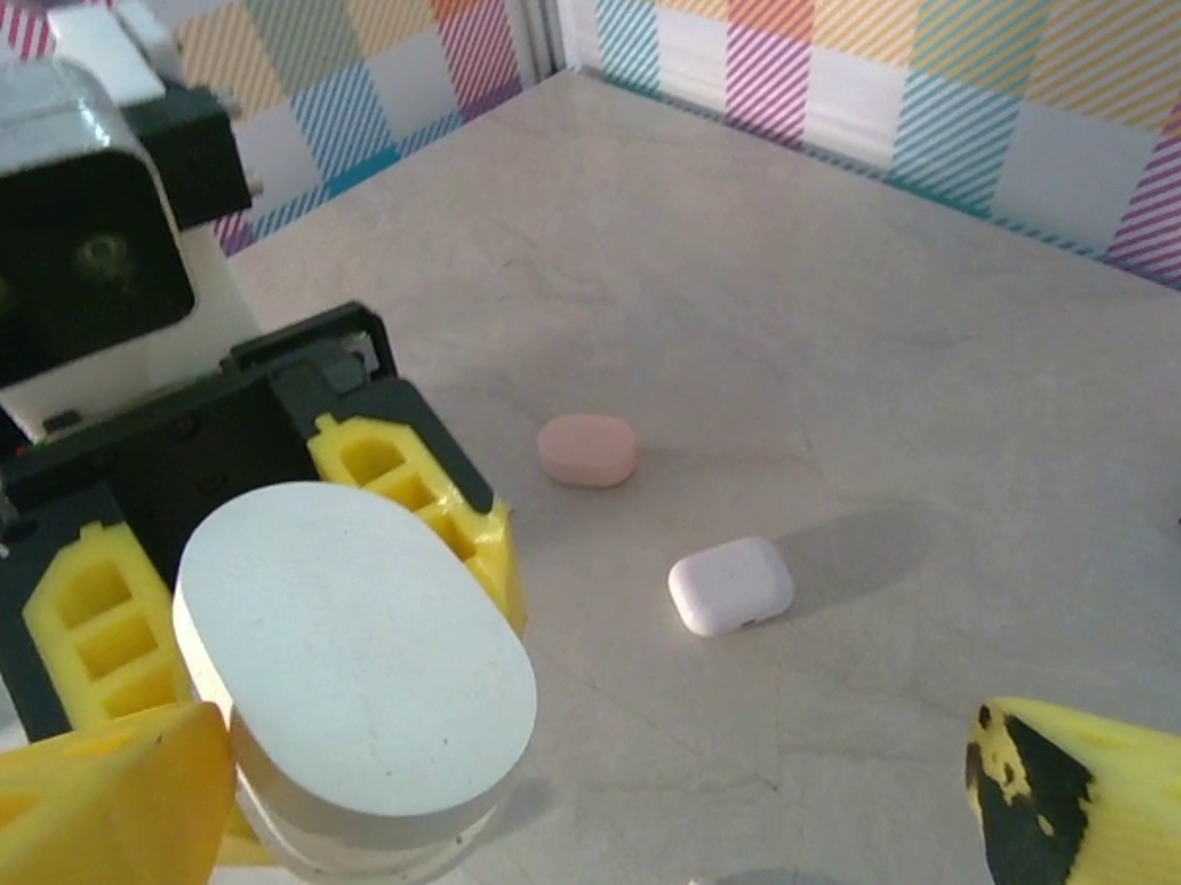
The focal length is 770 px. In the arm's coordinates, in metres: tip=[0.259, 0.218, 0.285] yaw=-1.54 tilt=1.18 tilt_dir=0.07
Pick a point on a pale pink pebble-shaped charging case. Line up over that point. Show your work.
Pale pink pebble-shaped charging case: at (589, 451)
Going straight down, the gripper lands: below the image
Gap right in the image ≈ -0.029 m
Gap up in the image ≈ 0.262 m
Image right, in the arm's axes = (cos(yaw), sin(yaw)) = (cos(-1.54), sin(-1.54)) = (0.031, -1.000)
Image up, in the arm's axes = (-sin(yaw), cos(yaw)) = (1.000, 0.031)
Move = gap right · image right + gap up · image up = -0.029 · (0.031, -1.000) + 0.262 · (1.000, 0.031) = (0.261, 0.037) m
New position = tip + move = (0.259, 0.218) + (0.261, 0.037) = (0.520, 0.255) m
Distance to move = √(0.261² + 0.037²) = 0.264 m
Already lined up (within 0.02 m)? 0.264 ≥ 0.02, so no
